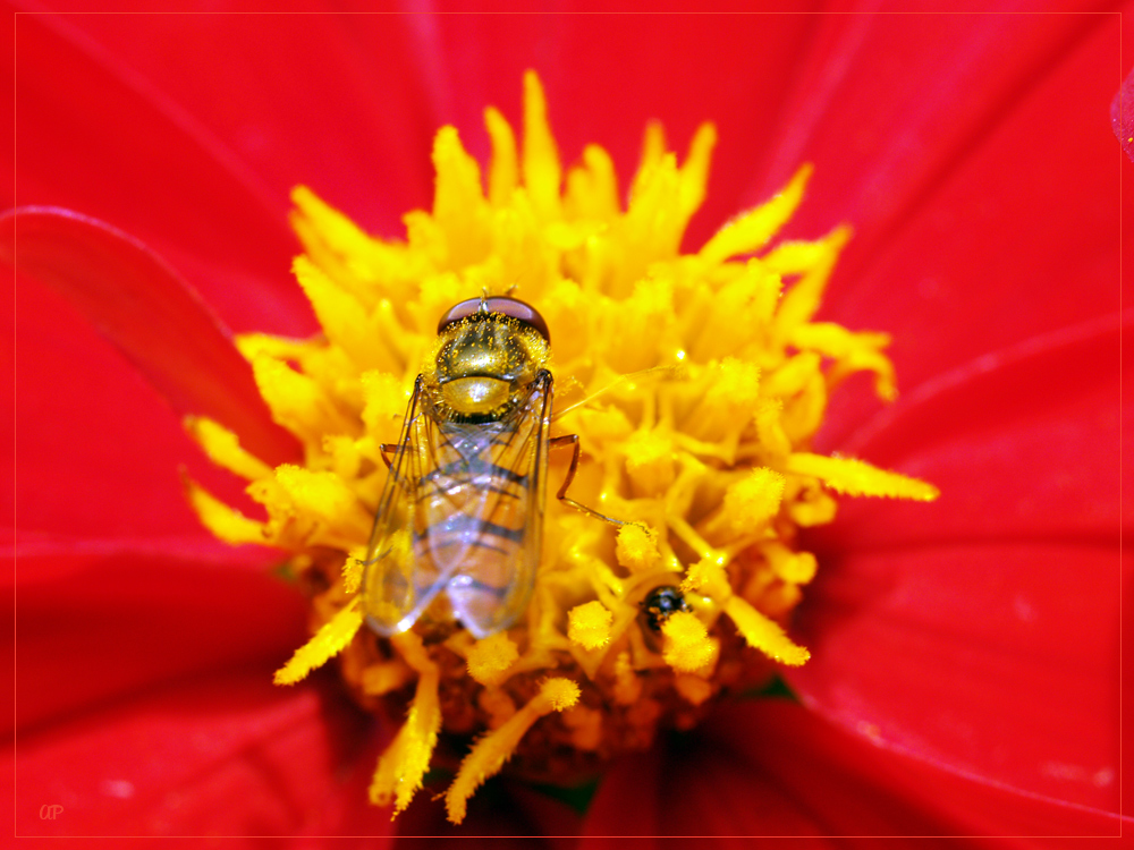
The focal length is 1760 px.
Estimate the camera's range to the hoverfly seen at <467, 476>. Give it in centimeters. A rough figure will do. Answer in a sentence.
The camera sees the hoverfly seen at <467, 476> at a depth of 5 cm.
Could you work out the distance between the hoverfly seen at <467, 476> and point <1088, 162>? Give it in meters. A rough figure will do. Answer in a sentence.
Taking depth into account, the hoverfly seen at <467, 476> and point <1088, 162> are 0.03 m apart.
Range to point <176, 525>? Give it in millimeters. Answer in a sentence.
The range from the camera to point <176, 525> is 63 mm.
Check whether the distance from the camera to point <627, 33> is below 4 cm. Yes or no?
No.
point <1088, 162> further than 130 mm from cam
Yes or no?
No.
